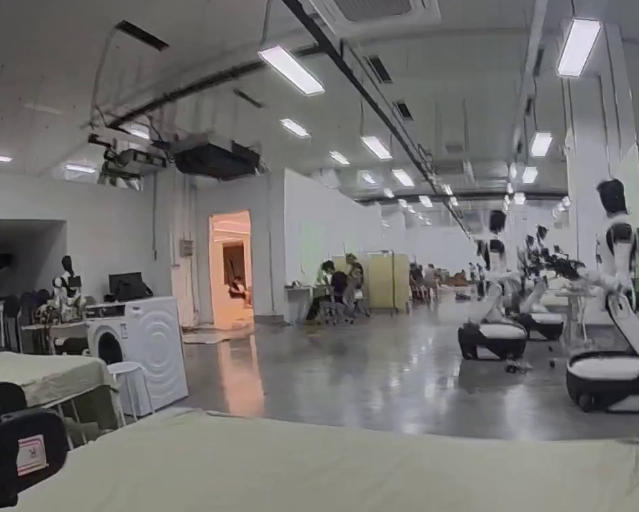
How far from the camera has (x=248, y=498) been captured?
71.0 centimetres

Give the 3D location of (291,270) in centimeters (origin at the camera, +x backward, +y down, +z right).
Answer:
(-792.4, 27.4, -57.9)

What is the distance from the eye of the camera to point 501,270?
11.559 ft

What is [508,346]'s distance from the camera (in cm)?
337.9

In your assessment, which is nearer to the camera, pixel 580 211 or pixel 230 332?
pixel 580 211

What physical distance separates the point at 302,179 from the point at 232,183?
1.54 m

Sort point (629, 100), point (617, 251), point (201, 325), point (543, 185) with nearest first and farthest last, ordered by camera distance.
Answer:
point (617, 251), point (629, 100), point (543, 185), point (201, 325)

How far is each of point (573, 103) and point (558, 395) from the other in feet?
16.79

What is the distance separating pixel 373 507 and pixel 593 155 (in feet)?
20.61

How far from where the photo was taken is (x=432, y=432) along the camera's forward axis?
2032mm

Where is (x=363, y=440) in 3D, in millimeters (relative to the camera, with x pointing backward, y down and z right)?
(-975, 506, 103)

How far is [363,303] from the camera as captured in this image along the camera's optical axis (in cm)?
827.3

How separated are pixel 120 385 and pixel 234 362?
2158 millimetres

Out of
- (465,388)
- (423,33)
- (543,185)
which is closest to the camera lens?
(465,388)

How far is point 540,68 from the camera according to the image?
234.42 inches

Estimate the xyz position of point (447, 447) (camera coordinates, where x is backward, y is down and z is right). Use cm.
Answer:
(-86.2, 49.5, 31.4)

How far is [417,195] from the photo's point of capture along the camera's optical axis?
8.31 m

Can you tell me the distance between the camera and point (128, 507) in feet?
2.22

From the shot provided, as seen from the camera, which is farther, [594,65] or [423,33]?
[423,33]

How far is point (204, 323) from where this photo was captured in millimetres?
8333

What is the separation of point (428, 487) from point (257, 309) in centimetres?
756.4

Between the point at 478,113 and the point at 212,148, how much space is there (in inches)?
224.66

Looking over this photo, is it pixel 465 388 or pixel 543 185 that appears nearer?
pixel 465 388
